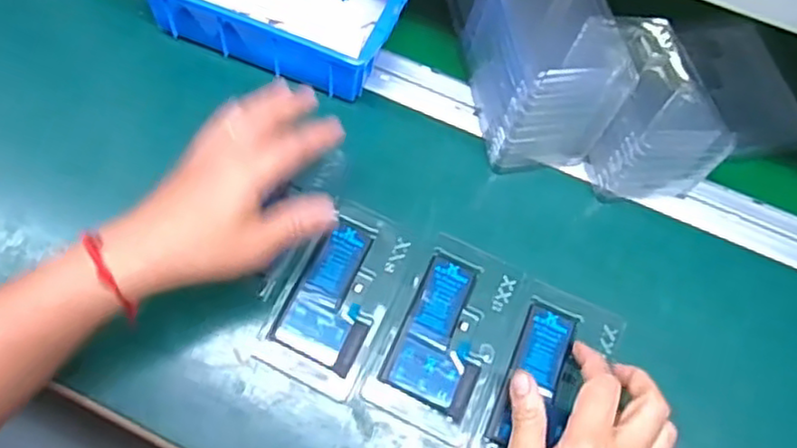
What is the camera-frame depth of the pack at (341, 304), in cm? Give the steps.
Opposite edges: (381, 218), (298, 382)
Real size parallel to the image plane: about 13.0 cm
Apparent size = sqrt((381 - 298)^2 + (382 - 218)^2) = 184 px
Focal length: about 660 px
Distance from the camera = focal length * real size / apparent size = 660 * 13.0 / 184 = 46.6 cm
